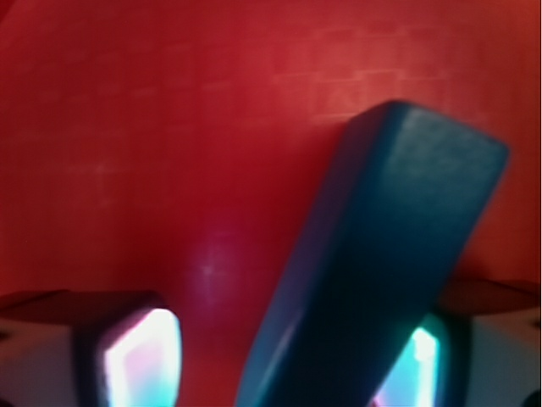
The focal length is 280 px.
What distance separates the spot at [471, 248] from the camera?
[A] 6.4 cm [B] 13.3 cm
[A]
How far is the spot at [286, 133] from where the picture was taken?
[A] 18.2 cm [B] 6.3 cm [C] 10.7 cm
[B]
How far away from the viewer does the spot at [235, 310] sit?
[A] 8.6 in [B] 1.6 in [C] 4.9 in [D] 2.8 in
[D]
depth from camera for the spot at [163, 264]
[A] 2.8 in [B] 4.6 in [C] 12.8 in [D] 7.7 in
[A]
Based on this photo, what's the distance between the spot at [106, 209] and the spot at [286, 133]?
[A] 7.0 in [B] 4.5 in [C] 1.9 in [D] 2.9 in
[C]
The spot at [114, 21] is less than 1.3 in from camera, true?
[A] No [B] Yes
[A]
